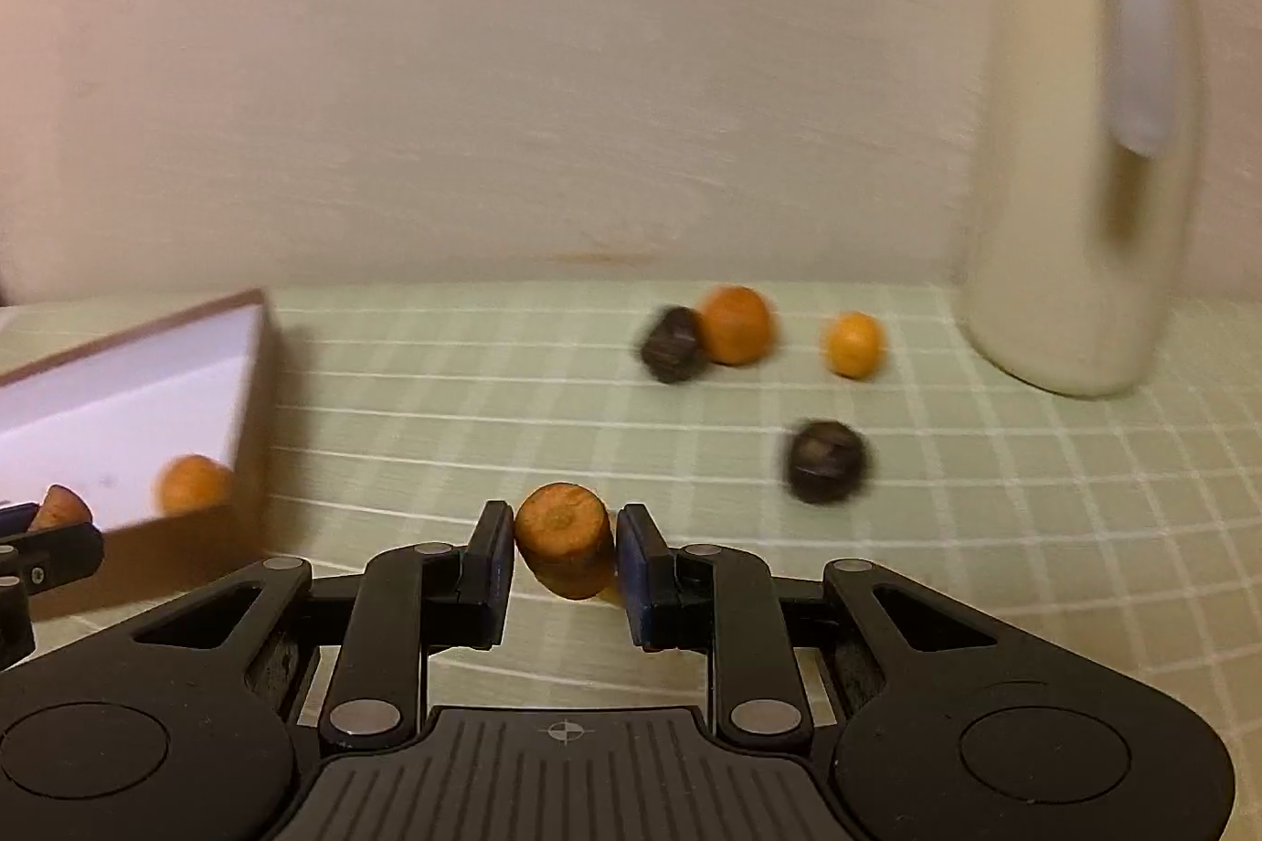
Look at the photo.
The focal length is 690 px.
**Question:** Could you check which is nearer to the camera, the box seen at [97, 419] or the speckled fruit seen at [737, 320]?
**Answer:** the speckled fruit

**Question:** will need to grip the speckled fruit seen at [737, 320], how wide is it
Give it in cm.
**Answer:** about 4.0 centimetres

